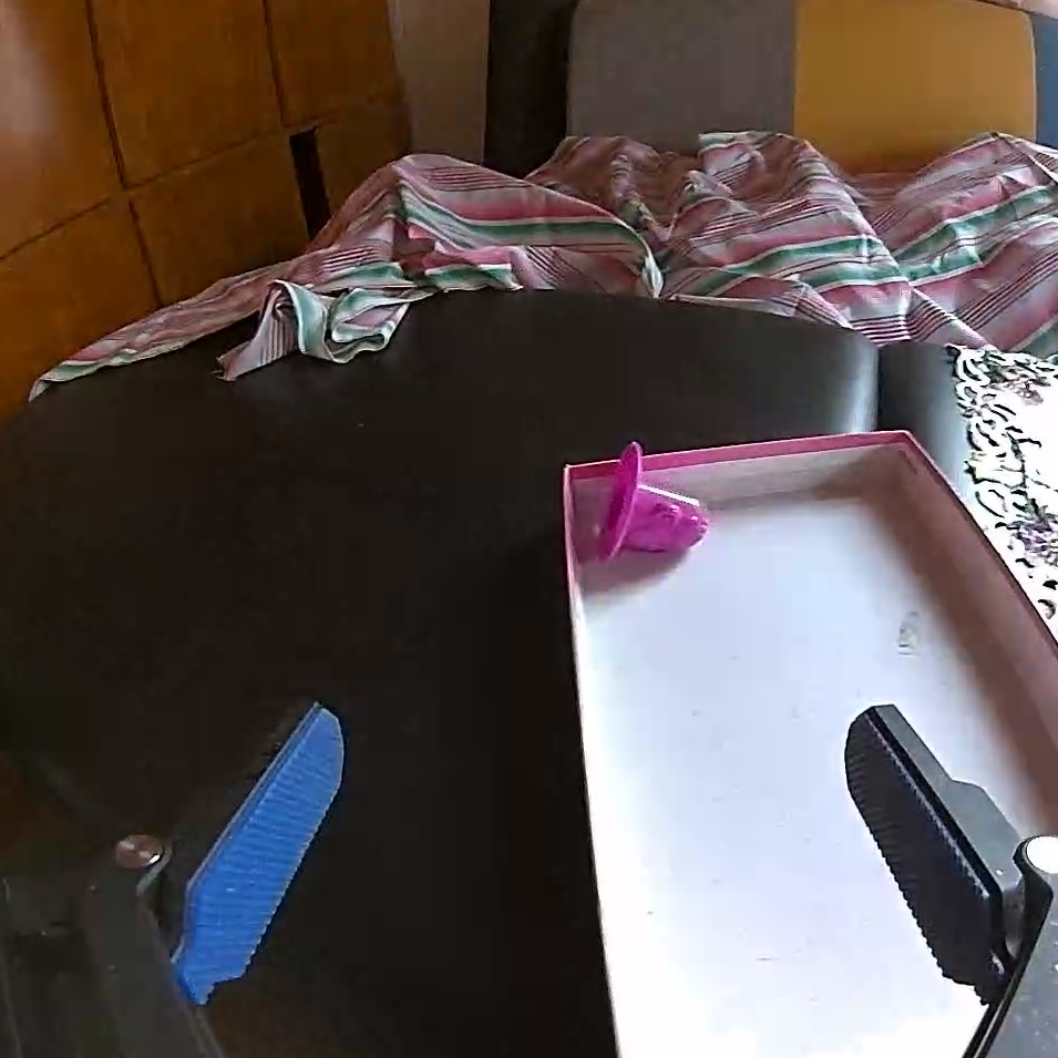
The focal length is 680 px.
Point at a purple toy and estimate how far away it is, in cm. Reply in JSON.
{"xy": [654, 517], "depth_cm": 30.1}
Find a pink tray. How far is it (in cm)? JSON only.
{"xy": [820, 739], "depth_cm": 23.8}
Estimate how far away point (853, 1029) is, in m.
0.152
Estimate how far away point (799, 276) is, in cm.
64.6
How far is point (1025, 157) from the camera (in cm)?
64.9
